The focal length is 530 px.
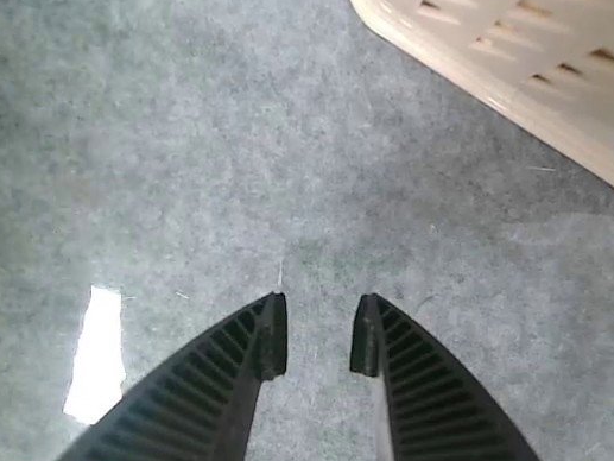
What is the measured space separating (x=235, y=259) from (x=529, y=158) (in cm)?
9.5

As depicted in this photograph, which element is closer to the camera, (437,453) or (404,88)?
(437,453)

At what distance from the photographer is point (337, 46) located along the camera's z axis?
15.9 cm

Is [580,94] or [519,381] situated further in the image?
[519,381]

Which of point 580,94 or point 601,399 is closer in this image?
point 580,94

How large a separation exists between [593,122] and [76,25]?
0.482ft

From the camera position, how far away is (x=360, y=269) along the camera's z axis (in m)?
0.166

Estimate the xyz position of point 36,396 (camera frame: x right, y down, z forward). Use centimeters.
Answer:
(-8.8, 5.4, 17.9)

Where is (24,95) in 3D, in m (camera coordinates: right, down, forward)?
(-0.086, -0.041, 0.167)

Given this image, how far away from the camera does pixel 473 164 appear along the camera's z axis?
0.160 metres

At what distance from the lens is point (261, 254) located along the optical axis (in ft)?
0.552

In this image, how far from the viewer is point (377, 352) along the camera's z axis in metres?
0.114

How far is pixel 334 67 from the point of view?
15.9cm

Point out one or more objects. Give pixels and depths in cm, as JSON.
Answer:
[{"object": "basket", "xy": [555, 46], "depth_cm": 9.9}]

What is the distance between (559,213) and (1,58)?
17.6cm

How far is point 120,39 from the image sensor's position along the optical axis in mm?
163

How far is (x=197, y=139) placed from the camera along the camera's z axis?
0.542 ft

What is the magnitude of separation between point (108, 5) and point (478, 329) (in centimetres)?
14.9
